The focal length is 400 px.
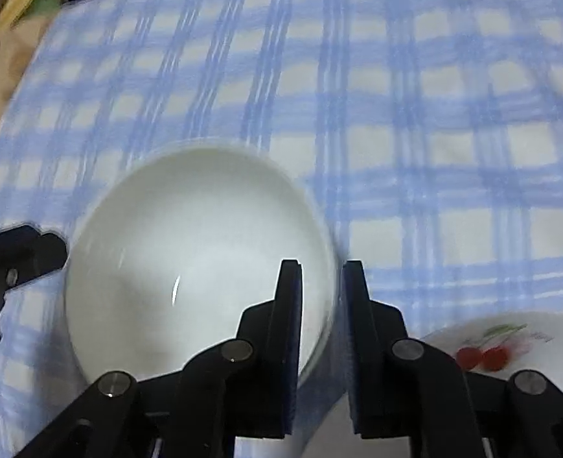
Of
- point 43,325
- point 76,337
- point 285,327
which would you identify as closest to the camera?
point 285,327

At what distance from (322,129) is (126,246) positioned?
0.138 metres

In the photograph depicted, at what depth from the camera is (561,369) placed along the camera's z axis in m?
0.145

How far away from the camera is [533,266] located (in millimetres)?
178

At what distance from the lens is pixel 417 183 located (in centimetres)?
21.3

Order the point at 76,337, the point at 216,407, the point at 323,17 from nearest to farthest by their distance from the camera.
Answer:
the point at 216,407 < the point at 76,337 < the point at 323,17

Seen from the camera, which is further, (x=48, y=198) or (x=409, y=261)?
(x=48, y=198)

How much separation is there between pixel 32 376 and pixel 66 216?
0.418 feet

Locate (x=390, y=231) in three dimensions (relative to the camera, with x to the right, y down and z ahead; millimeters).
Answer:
(59, 2, 211)

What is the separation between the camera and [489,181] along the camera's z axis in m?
0.200

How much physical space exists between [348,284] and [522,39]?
0.829ft

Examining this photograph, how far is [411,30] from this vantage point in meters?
0.261

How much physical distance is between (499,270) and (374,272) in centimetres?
6.7

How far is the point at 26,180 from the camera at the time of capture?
1.017ft

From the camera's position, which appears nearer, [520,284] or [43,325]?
[520,284]

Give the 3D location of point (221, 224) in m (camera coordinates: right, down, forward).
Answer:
(-0.034, -0.002, 0.222)

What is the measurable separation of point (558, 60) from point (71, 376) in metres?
0.405

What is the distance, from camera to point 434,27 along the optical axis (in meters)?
0.256

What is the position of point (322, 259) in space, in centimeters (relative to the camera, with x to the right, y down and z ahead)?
(1.7, 1.3, 16.8)

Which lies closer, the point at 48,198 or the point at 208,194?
the point at 208,194

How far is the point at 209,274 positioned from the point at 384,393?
0.167m

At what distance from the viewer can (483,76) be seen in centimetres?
22.9

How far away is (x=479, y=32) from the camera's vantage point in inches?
9.56
